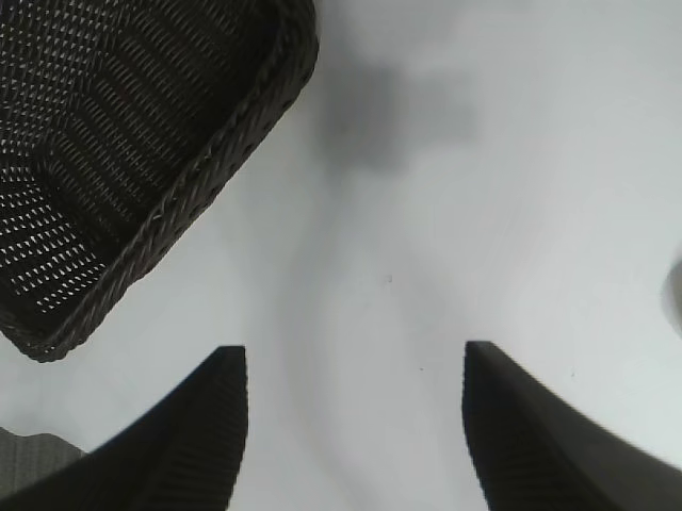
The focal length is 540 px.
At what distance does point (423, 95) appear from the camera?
0.995 ft

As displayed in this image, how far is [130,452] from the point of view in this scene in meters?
0.078

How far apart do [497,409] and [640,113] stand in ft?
0.748

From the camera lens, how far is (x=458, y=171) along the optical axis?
30.2cm

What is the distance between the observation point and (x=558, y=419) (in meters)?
0.085

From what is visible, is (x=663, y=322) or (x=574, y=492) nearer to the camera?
(x=574, y=492)

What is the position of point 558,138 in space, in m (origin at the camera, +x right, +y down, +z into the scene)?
(0.111, -0.054, 0.284)

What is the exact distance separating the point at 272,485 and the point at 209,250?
15.9 cm

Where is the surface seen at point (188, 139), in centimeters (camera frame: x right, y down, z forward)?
(-9.7, -6.4, 33.9)

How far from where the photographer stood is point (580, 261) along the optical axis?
287mm

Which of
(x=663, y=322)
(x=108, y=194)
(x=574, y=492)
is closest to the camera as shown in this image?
(x=574, y=492)

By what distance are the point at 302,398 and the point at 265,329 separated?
4.9cm

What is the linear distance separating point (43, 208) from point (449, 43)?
28.5cm

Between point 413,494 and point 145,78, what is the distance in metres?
0.304

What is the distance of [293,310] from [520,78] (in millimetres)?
187

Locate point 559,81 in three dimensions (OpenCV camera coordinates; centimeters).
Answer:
(11.0, -8.3, 28.1)

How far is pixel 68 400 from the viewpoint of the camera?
40.7 centimetres

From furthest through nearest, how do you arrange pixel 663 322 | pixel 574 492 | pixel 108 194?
pixel 108 194 > pixel 663 322 > pixel 574 492

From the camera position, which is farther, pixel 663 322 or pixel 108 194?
pixel 108 194

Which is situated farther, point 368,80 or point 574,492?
point 368,80

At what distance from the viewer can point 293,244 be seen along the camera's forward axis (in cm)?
33.8

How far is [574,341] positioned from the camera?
0.959 feet

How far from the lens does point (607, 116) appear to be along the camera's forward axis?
0.903 ft
